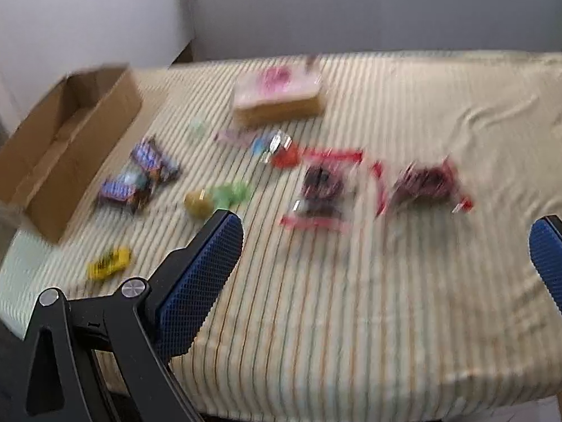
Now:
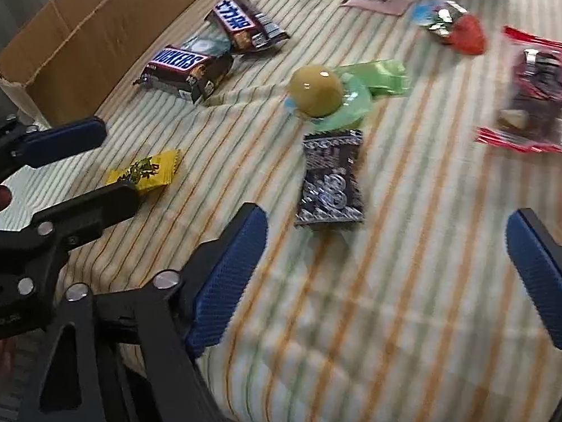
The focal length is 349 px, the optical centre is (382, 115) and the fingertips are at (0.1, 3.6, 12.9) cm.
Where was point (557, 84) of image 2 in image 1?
[324, 186]
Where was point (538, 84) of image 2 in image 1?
[312, 188]
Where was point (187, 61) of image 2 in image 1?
[124, 193]
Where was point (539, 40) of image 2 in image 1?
[327, 154]
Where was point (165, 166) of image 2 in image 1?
[122, 255]
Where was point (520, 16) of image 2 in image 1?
[329, 131]
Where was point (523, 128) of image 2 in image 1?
[306, 214]
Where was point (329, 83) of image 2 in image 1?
[204, 202]
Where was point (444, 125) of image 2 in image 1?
[270, 216]
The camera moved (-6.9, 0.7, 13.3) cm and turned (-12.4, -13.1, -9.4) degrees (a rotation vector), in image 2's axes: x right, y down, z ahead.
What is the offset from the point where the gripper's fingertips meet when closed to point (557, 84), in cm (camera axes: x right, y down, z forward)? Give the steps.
Same point in image 1: (324, 186)
Lens distortion: too large to triangulate
Estimated depth ≈ 15.1 cm
Right of the camera ≈ 8.3 cm
Down from the camera ≈ -1.5 cm
Offset = (right, down, depth) - fingertips = (8.3, -1.5, 15.1) - (0.1, 3.6, 12.9) = (8.2, -5.1, 2.2) cm
Between the fingers? no
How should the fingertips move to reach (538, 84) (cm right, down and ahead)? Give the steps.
Same point in image 1: (312, 188)
Lens distortion: too large to triangulate
Estimated depth ≈ 15.1 cm
Right of the camera ≈ 7.3 cm
Down from the camera ≈ -1.5 cm
Offset = (right, down, depth) - fingertips = (7.3, -1.5, 15.1) - (0.1, 3.6, 12.9) = (7.2, -5.1, 2.2) cm
Between the fingers? no
